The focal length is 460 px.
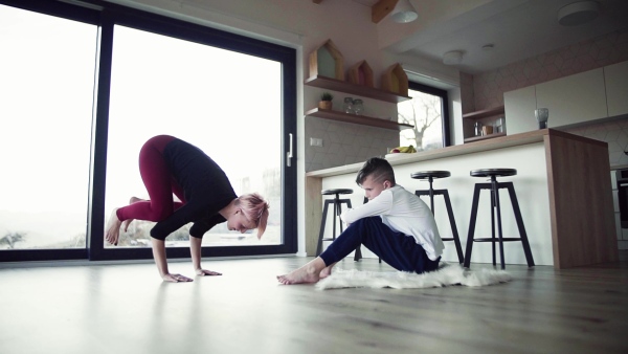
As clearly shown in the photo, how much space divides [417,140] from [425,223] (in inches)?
174

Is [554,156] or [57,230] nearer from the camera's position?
[554,156]

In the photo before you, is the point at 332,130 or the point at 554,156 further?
the point at 332,130

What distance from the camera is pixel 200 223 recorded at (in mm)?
2627

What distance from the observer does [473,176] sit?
331 cm

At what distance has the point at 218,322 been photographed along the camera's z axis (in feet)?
4.13

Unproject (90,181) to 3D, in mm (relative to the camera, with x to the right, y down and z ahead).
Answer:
(-1833, 39, 3766)

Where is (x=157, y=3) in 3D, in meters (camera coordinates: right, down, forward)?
(-1.38, -1.53, 4.06)

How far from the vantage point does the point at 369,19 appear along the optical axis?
5684 millimetres

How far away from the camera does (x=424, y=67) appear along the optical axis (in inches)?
247

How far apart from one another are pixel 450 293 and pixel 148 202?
5.16ft

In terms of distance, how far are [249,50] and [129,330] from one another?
3.98 meters

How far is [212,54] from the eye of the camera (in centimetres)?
461

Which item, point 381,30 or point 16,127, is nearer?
point 16,127

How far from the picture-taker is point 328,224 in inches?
187

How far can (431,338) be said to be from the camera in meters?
1.03

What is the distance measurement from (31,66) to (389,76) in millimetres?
3678

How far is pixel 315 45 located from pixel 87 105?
242cm

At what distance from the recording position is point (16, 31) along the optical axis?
11.8 ft

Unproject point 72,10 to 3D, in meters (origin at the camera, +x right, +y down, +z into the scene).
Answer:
(-2.01, -1.38, 3.82)

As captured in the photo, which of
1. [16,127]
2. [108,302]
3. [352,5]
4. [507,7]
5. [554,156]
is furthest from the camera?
[352,5]

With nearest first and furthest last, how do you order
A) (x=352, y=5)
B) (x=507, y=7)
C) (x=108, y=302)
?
(x=108, y=302), (x=507, y=7), (x=352, y=5)

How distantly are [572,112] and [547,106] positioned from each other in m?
0.33
